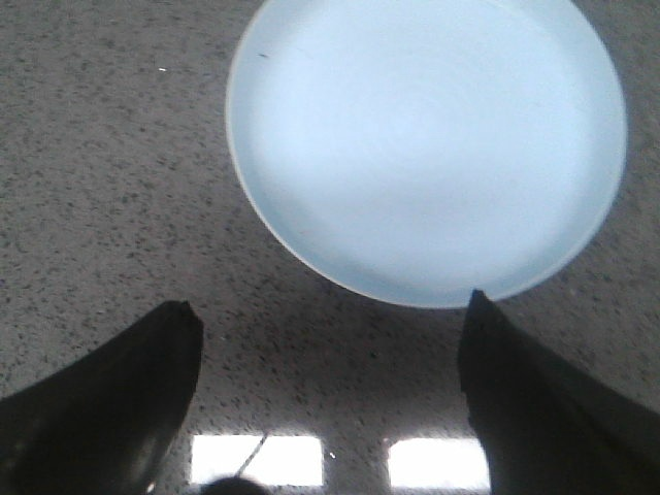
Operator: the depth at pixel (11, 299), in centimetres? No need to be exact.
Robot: approx. 25 centimetres
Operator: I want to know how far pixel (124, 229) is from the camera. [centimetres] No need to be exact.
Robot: approx. 25 centimetres
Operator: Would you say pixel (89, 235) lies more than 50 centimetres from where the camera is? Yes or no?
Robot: no
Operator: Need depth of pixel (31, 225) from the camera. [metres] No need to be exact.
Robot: approx. 0.26 metres
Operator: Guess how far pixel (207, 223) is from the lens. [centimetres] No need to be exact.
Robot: approx. 25 centimetres
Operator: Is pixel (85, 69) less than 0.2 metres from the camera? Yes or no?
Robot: no
